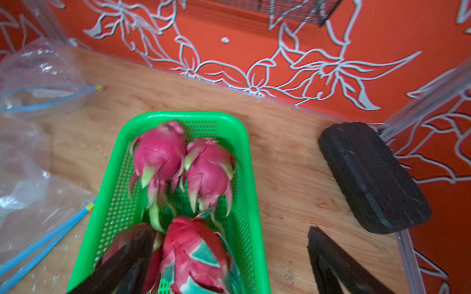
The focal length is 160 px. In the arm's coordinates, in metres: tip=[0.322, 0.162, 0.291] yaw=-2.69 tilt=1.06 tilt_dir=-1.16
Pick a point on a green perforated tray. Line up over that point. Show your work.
Green perforated tray: at (178, 114)
Where the gripper would land: (222, 253)
Gap right in the image ≈ -0.109 m
Gap up in the image ≈ 0.250 m
Image right, in the arm's axes = (cos(yaw), sin(yaw)) = (cos(-2.69), sin(-2.69)) = (-0.900, -0.436)
Image up, in the arm's axes = (-sin(yaw), cos(yaw)) = (0.436, -0.900)
Move = gap right × image right + gap up × image up = -0.109 × (-0.900, -0.436) + 0.250 × (0.436, -0.900) = (0.207, -0.177) m
New position = tip + move = (0.322, 0.162) + (0.207, -0.177) = (0.529, -0.015) m
Distance to move = √(0.207² + (-0.177)²) = 0.272 m
Lined up before moving (within 0.02 m)? 0.272 ≥ 0.02, so no
